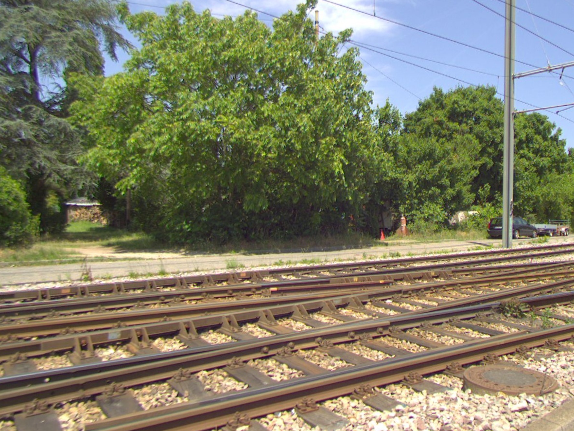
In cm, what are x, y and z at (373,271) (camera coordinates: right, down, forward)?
(232, 142, 1269)

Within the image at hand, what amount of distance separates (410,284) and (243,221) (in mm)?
11625

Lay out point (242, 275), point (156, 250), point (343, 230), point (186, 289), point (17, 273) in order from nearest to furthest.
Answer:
point (186, 289), point (242, 275), point (17, 273), point (156, 250), point (343, 230)

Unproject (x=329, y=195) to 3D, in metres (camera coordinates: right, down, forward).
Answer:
(1.89, -0.85, 20.98)

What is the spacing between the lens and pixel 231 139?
16732 mm

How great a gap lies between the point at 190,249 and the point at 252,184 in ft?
11.8

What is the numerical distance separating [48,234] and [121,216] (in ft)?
31.7

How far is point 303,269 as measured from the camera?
12079mm

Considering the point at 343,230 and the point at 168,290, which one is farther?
the point at 343,230

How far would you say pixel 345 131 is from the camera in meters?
20.0

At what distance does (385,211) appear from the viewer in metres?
31.8

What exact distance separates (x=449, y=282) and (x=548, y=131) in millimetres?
36475

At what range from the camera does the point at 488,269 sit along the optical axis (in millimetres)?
12563

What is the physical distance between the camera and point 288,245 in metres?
21.1

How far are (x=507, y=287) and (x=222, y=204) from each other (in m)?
12.6

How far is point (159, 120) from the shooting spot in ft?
59.9

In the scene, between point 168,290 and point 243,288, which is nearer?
point 243,288

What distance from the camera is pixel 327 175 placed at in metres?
20.3

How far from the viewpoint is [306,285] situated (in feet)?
32.5

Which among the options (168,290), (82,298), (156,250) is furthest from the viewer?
(156,250)

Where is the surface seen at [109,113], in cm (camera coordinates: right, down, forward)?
(-736, -410, 2097)

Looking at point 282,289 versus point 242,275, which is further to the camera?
point 242,275

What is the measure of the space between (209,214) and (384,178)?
12754 millimetres
